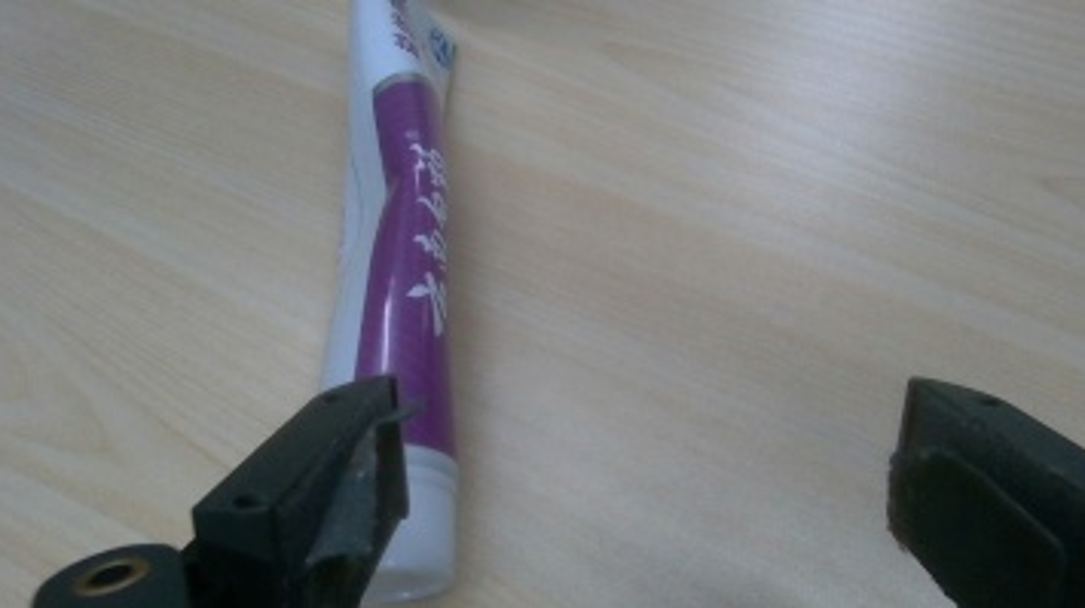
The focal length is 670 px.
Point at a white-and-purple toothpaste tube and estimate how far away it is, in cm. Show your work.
Position in the image: (389, 307)
Edge pixels: (337, 301), (444, 300)
Apparent span = √((444 − 337)² + (301 − 300)²) = 107 px
True span ≈ 2.4 cm
Depth = focal length × true span ÷ apparent span = 670 × 2.4 ÷ 107 = 15.0 cm
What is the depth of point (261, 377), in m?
0.168
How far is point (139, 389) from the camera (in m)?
0.167
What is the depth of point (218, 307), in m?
0.180
